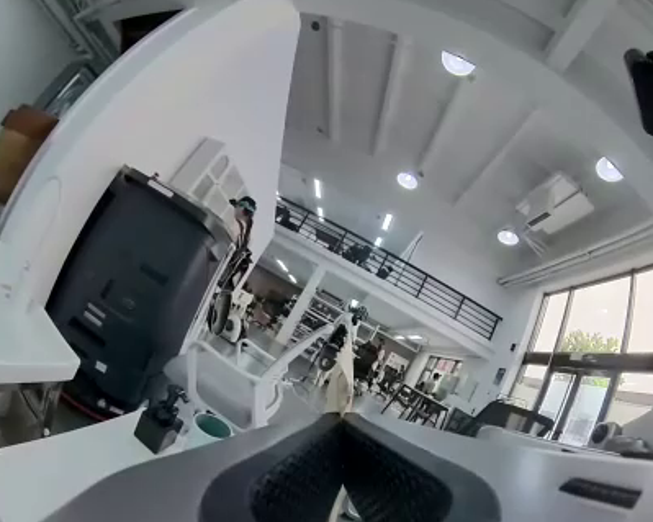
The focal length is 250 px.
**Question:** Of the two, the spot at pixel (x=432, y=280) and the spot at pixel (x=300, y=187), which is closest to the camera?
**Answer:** Should be the spot at pixel (x=432, y=280).

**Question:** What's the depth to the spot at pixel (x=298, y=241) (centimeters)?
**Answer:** Approximately 657 centimeters.

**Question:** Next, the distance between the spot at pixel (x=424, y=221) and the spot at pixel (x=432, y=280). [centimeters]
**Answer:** Looks like 180 centimeters.

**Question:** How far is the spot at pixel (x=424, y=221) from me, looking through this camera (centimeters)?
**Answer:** It's about 686 centimeters away.

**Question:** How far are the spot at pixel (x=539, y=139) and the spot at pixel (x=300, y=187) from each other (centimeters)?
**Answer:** It comes to 644 centimeters.

